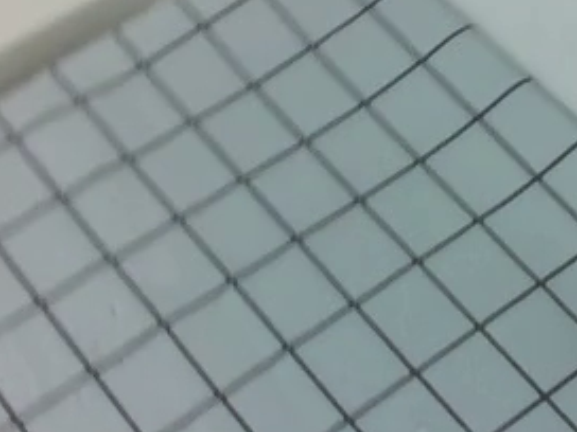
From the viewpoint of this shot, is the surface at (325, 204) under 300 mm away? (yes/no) No.
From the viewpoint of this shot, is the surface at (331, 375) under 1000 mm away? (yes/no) Yes.
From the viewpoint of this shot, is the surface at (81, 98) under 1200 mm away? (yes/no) Yes.
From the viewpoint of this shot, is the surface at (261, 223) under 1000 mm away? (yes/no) Yes.
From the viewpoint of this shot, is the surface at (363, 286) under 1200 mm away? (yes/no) Yes.
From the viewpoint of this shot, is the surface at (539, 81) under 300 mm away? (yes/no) No.
